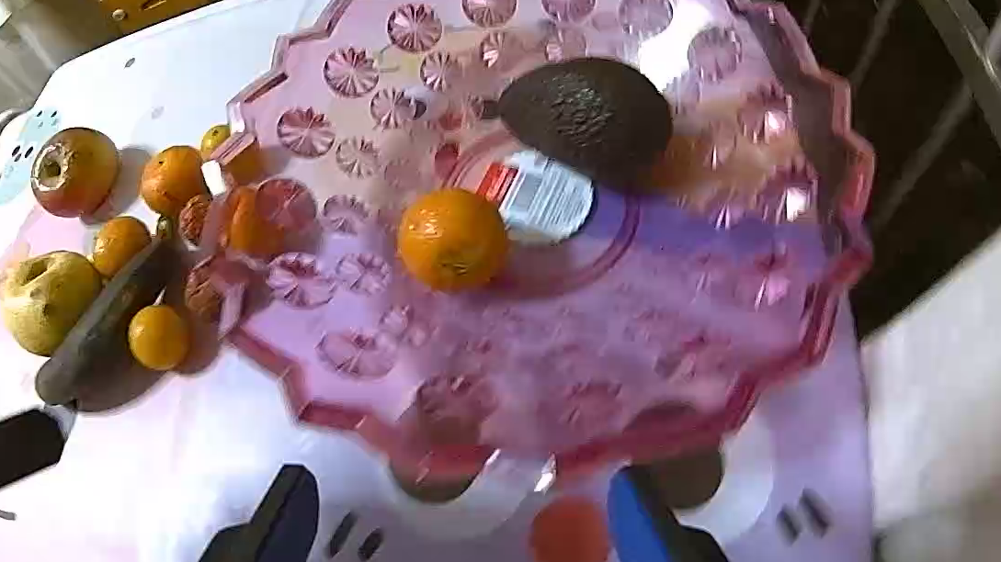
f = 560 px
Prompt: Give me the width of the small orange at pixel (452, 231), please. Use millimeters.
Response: It's about 44 millimetres across.

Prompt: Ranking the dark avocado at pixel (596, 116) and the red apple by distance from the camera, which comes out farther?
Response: Probably the red apple.

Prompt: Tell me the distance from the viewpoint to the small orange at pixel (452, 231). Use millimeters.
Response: 213 millimetres or so.

